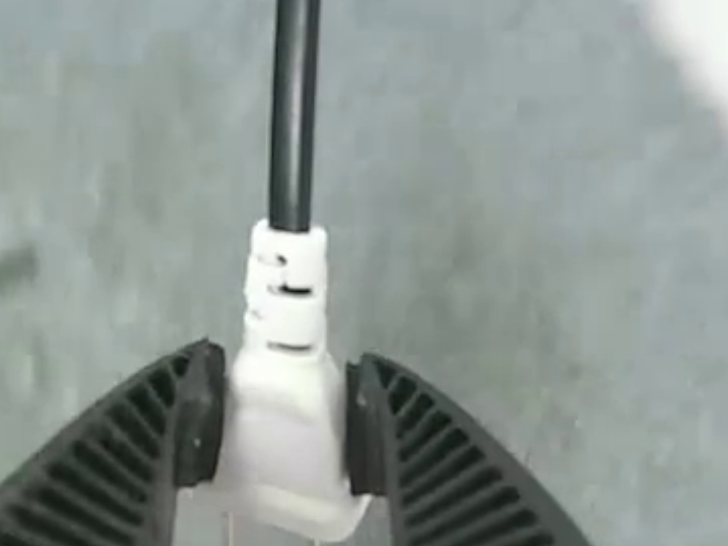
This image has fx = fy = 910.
depth offset the spot at pixel (x=98, y=250) relative to the white two-prong plug located at (x=282, y=439): 19 centimetres
sensor-to-spot at pixel (x=76, y=447) distance: 10 centimetres
depth to the spot at pixel (x=370, y=413): 12 centimetres
the spot at pixel (x=236, y=461) distance from lens: 13 centimetres
the spot at pixel (x=136, y=25) distance from lens: 32 centimetres
closer one (the spot at pixel (x=479, y=453), the spot at pixel (x=181, y=544)): the spot at pixel (x=479, y=453)
